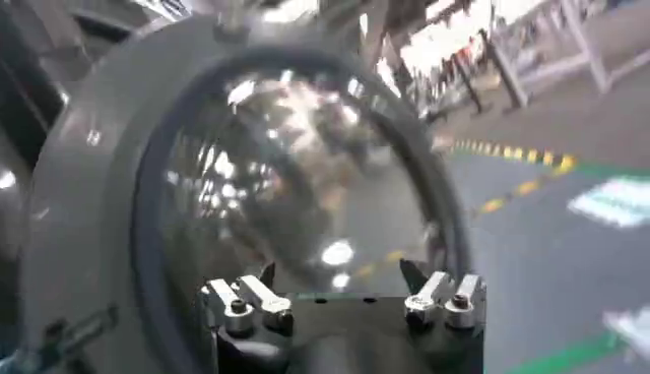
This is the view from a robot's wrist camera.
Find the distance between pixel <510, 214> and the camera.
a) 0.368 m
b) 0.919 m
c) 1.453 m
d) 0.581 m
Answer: c)
